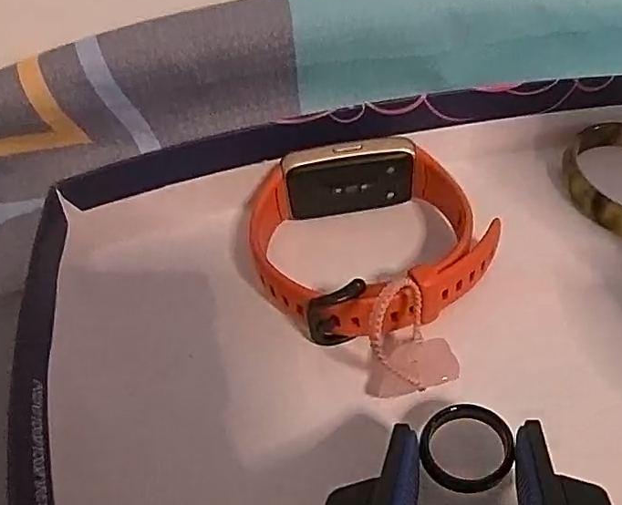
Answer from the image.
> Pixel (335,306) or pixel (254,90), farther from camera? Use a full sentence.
Of pixel (335,306) and pixel (254,90), the more remote from the camera is pixel (254,90).
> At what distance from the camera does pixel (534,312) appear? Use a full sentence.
The image puts pixel (534,312) at a depth of 15.2 centimetres.
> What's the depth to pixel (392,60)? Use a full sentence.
The depth of pixel (392,60) is 23.9 centimetres.
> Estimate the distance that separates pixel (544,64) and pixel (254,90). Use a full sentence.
As the crow flies, pixel (544,64) to pixel (254,90) is 13.8 centimetres.
